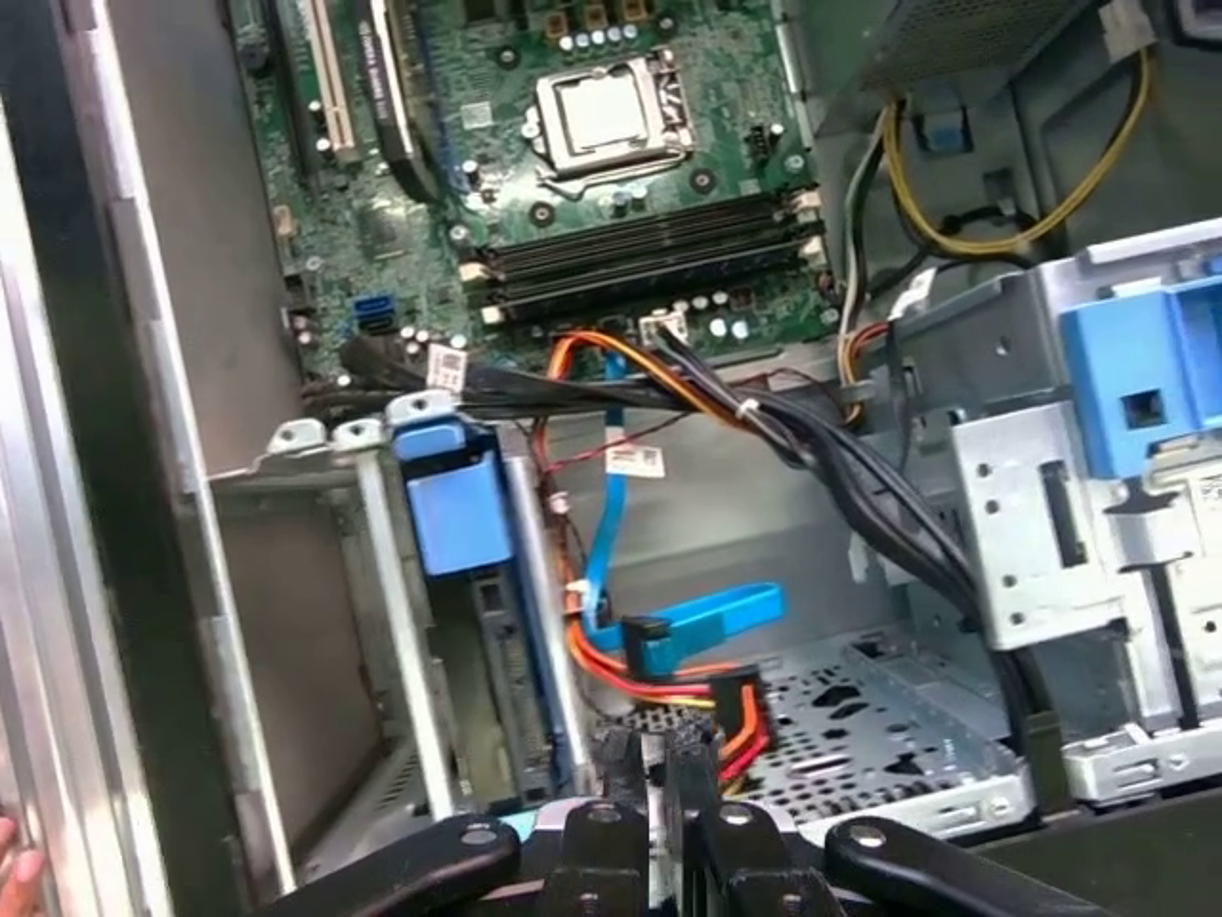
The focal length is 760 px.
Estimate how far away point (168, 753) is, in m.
0.181
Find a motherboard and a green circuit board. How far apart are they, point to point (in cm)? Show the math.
Motherboard: at (499, 172), depth ≈ 34.2 cm
Green circuit board: at (354, 239), depth ≈ 33.9 cm
Difference across the image ≈ 7.2 cm
Depth difference = 34.2 − 33.9 = 0.3 cm
Total distance = √(difference across the image² + depth difference²) = √(7.2² + 0.3²) = 7.2 cm
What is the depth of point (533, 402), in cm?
28.1
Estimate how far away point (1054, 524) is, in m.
0.198
